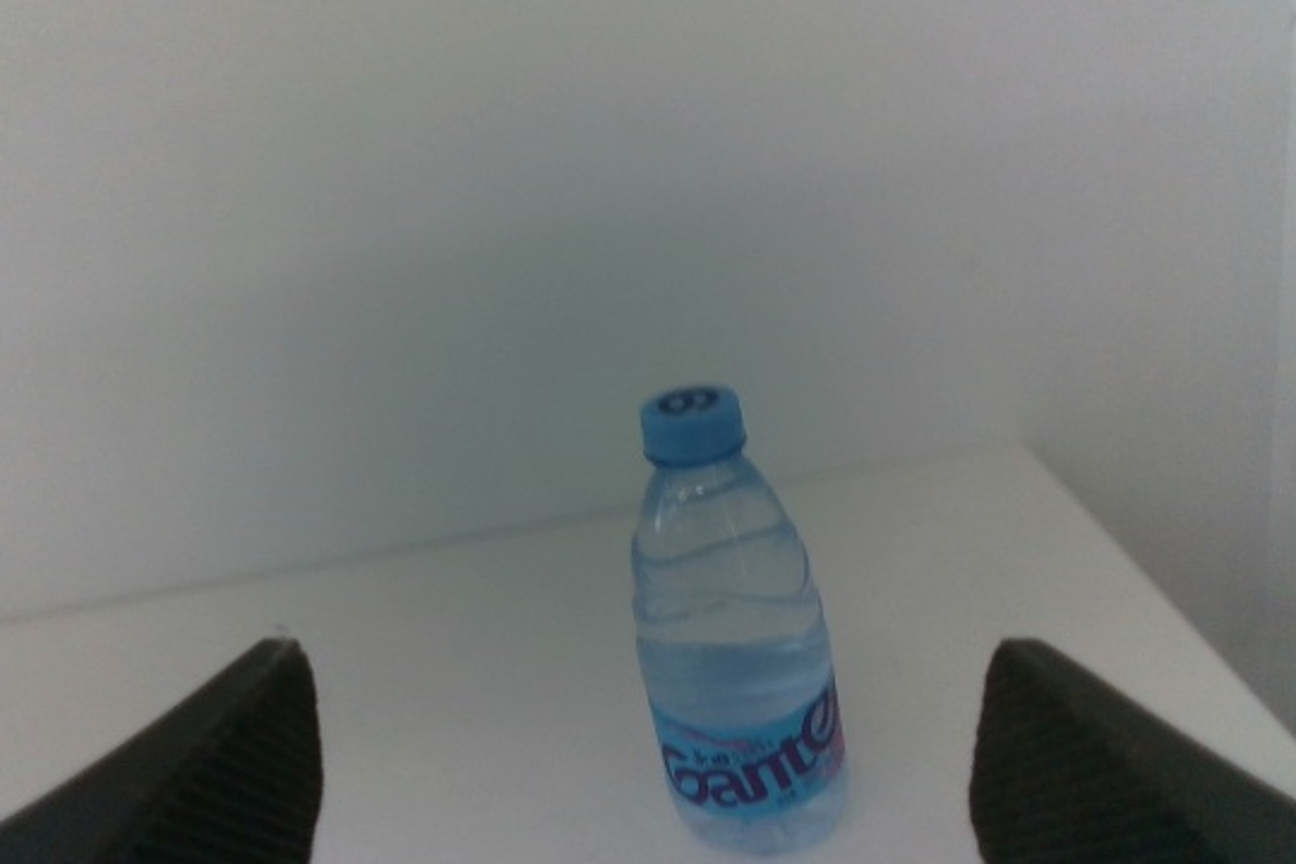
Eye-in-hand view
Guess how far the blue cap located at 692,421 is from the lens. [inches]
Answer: The camera is 12.7 in from the blue cap located at 692,421.
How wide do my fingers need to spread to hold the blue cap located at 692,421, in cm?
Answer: roughly 3.1 cm
